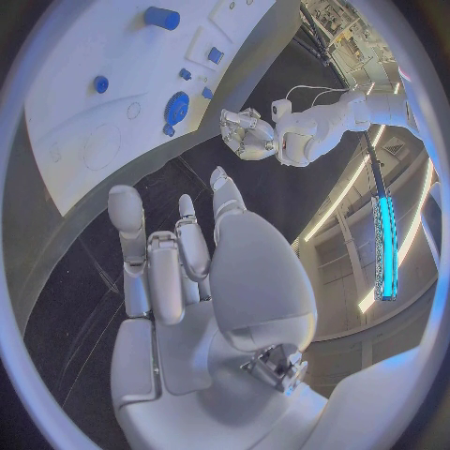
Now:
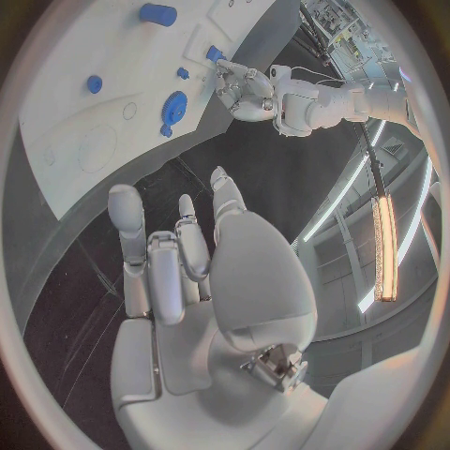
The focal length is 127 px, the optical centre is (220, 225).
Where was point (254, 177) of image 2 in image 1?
[255, 177]
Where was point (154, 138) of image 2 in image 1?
[157, 137]
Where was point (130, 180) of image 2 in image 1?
[133, 179]
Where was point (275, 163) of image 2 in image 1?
[275, 163]
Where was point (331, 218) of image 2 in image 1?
[332, 218]
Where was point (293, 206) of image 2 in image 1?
[294, 206]
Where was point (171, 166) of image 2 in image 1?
[172, 165]
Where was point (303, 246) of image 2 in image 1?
[304, 246]
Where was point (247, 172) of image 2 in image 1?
[248, 171]
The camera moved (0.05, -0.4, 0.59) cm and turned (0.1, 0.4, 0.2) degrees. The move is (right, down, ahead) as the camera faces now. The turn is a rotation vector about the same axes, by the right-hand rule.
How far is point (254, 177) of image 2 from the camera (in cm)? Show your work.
In image 1: (255, 177)
Lens distortion: too large to triangulate
Depth ≈ 104.2 cm
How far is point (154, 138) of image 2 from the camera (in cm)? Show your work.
In image 1: (157, 137)
Lens distortion: too large to triangulate
Depth ≈ 22.1 cm
